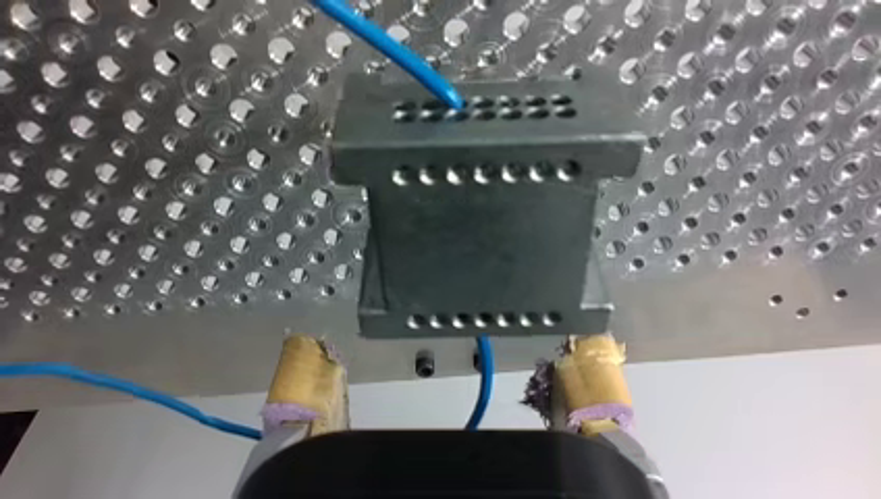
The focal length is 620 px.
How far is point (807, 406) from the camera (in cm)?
56.2
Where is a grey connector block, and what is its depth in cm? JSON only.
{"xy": [481, 173], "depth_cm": 7.9}
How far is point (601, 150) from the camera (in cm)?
7.7
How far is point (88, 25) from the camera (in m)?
0.207
